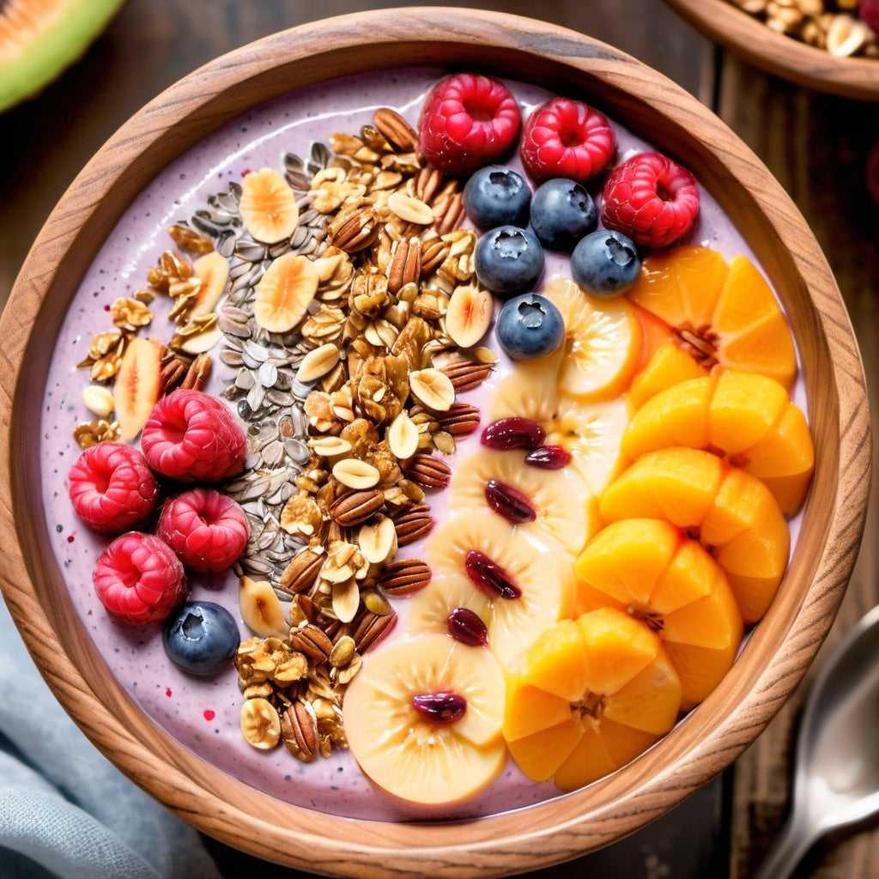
The physical width of the raspberry at pixel column 193, row 438 comes out to 0.8 inches.
The physical width of the banana slice at pixel column 427, row 720 comes out to 1.3 inches.
The physical width of the sliced almond at pixel column 286, row 292 comes out to 0.4 inches.
The actual length of the sliced almond at pixel column 286, row 292 is close to 0.6 inches.
The distance of the raspberry at pixel column 193, row 438 from the banana slice at pixel column 427, row 720 is about 2.7 inches.
